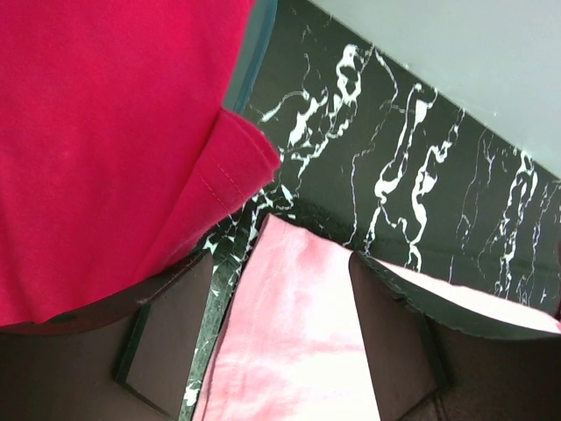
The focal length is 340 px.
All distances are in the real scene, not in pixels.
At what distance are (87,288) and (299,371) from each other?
0.159 meters

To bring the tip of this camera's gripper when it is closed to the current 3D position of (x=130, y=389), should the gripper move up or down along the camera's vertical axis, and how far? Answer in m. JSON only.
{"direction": "down", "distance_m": 0.019}

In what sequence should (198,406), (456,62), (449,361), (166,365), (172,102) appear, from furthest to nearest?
1. (456,62)
2. (198,406)
3. (172,102)
4. (166,365)
5. (449,361)

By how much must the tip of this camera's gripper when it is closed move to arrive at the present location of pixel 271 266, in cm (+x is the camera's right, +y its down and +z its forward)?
(-0.5, 1.7, 8.8)

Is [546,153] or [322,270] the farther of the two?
[546,153]

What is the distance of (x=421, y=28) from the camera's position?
0.225 m

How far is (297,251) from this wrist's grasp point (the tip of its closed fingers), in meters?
0.096

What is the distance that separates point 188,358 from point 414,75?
270 mm

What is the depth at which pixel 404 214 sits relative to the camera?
0.286 m

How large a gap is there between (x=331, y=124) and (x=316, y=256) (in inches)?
3.82

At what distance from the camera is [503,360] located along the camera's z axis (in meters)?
0.048

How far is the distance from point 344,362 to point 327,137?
175mm

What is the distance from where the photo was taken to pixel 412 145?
0.285 m

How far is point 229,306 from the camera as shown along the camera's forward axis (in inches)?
8.95

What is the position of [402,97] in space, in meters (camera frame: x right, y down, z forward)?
(0.099, -0.094, 0.277)

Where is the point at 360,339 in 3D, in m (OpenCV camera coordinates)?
(0.063, 0.101, 0.272)

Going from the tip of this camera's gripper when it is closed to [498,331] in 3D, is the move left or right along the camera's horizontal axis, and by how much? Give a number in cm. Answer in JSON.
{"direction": "right", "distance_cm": 4.3}

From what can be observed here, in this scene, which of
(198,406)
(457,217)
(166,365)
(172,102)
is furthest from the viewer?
(457,217)

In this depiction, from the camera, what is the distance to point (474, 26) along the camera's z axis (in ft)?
0.685

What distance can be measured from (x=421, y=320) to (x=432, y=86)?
0.879ft

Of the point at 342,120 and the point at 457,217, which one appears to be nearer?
the point at 342,120

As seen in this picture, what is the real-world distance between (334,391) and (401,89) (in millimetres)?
247

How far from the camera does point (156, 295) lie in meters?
0.090

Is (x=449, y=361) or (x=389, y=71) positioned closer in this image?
(x=449, y=361)

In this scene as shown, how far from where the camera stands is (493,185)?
0.331 m

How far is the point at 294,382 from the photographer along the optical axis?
24.9 centimetres

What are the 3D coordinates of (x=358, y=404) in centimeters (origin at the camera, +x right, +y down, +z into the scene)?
(6.2, 15.6, 27.7)
